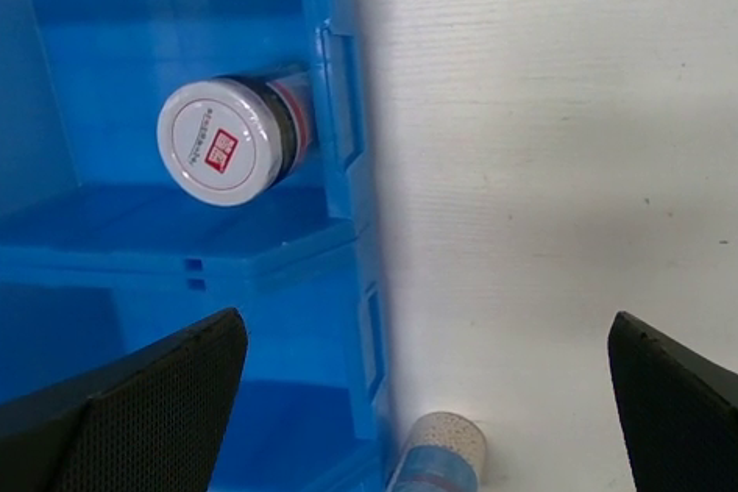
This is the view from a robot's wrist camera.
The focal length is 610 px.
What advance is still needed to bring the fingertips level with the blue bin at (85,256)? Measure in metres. The fingertips would draw even with the blue bin at (85,256) after a forward move of 0.118 m.
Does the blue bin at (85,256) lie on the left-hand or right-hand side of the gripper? Relative to my fingers, the blue bin at (85,256) is on my left.
